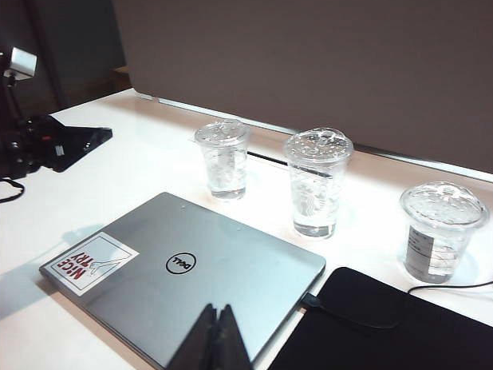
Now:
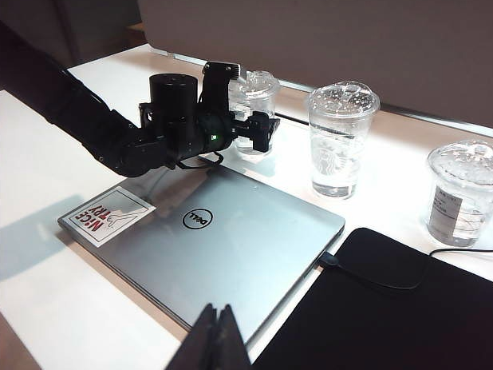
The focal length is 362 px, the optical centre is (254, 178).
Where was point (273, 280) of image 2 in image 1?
[256, 325]
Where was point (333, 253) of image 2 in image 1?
[315, 294]
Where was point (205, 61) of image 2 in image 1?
[189, 105]
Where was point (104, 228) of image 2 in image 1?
[86, 275]
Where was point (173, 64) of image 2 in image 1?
[159, 108]
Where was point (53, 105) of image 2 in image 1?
moved
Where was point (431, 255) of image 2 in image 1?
[410, 293]
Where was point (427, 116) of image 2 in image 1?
[399, 155]
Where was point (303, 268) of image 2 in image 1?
[286, 311]
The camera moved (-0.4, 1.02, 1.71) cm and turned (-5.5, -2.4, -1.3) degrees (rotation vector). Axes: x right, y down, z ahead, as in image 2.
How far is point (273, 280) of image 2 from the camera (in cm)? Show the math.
In image 1: (256, 325)
Lens distortion: small
Corrected for the turn = (256, 325) rotated by (5.5, 2.4, 1.3) degrees = (268, 286)
Parallax in y = 286 − 280 = 6 px, too small to triangulate
Depth by eye ≈ 39.7 cm
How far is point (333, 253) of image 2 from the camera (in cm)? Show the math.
In image 1: (315, 294)
Lens distortion: small
Corrected for the turn = (315, 294) rotated by (5.5, 2.4, 1.3) degrees = (327, 259)
Parallax in x = 327 − 333 = -6 px, too small to triangulate
Depth by eye ≈ 44.9 cm
